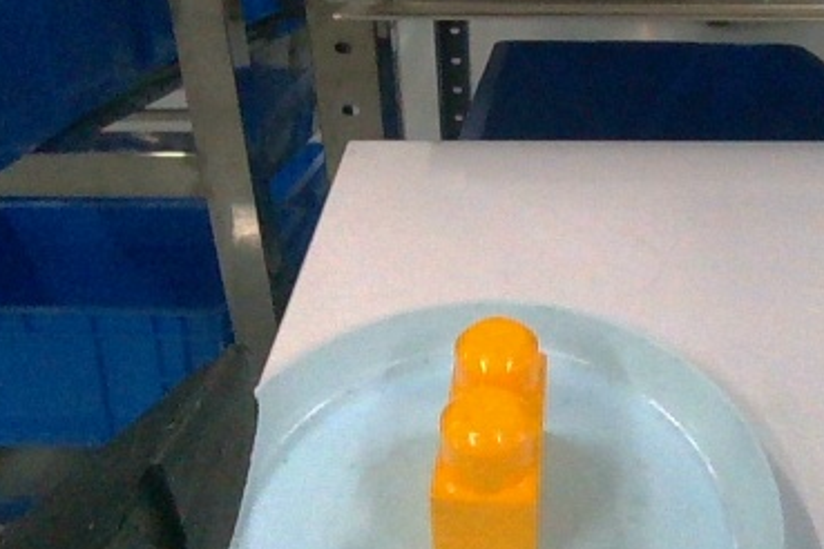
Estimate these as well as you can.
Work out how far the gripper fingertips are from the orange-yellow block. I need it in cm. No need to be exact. 16
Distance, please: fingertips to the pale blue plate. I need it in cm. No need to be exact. 21
